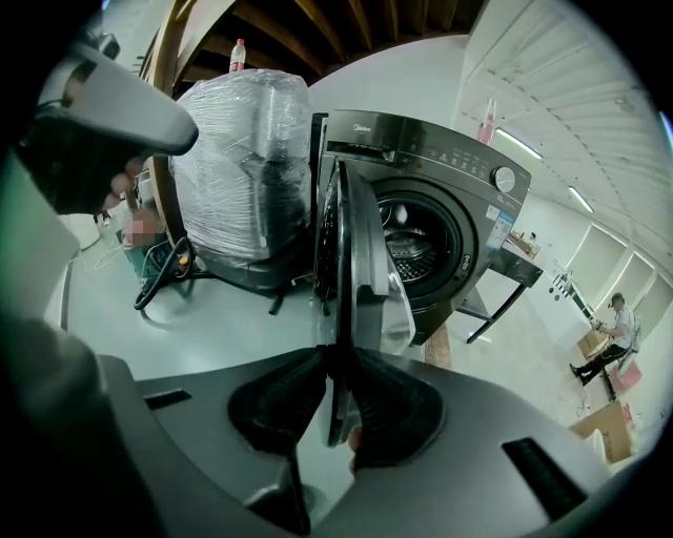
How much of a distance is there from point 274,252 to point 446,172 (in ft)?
2.46

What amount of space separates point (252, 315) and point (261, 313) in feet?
0.15

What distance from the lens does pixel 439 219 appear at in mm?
391

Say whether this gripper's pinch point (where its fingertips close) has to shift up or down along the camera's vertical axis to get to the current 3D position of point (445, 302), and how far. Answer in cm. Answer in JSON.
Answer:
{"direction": "down", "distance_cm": 6.2}

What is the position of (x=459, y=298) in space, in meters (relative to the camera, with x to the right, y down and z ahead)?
(0.427, 0.102, 0.489)

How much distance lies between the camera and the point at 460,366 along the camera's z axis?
91.7 centimetres

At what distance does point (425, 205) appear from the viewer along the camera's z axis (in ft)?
1.25

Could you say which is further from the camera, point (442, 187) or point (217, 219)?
point (217, 219)

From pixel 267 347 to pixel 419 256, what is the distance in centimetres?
75.3

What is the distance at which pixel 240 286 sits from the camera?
34.40 inches

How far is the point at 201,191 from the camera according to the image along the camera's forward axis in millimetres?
540

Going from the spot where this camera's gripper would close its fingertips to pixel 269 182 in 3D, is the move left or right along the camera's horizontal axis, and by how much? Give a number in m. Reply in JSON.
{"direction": "left", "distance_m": 0.280}

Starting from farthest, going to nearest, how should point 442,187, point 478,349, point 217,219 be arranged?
point 478,349 > point 217,219 > point 442,187

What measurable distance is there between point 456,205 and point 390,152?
21.8 cm

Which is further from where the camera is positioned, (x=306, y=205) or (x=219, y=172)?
(x=306, y=205)

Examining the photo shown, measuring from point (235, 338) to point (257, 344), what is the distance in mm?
119

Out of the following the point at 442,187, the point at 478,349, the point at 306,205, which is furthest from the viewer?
the point at 478,349

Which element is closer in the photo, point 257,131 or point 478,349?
point 257,131

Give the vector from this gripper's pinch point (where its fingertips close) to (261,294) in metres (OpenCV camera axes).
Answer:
(-0.444, 0.087, 0.749)

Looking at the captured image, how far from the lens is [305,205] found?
920mm

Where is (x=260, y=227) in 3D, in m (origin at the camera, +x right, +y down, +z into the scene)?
(-0.348, -0.188, 0.642)

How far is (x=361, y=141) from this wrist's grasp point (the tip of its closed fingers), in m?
0.46

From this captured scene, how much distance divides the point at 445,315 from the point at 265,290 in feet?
2.88

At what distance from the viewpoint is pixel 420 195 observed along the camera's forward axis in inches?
14.56

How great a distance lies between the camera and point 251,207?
582 mm

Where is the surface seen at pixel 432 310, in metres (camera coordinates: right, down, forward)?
(0.355, 0.153, 0.550)

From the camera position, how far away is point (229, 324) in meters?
0.70
